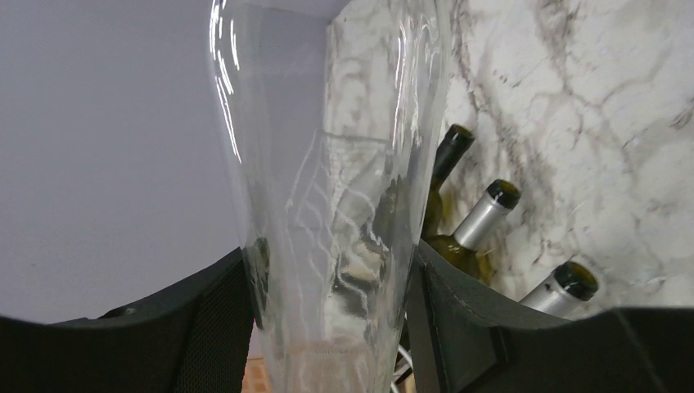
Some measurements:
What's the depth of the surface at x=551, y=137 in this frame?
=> about 327 mm
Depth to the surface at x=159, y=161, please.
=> about 647 mm
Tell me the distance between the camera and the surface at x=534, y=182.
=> about 338 mm
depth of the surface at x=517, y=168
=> about 357 mm
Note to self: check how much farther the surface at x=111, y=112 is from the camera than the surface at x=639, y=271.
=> about 365 mm
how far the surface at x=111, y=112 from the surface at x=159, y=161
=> about 115 mm
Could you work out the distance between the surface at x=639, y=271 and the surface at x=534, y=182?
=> about 113 mm
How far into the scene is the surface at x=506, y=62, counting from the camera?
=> about 378 mm
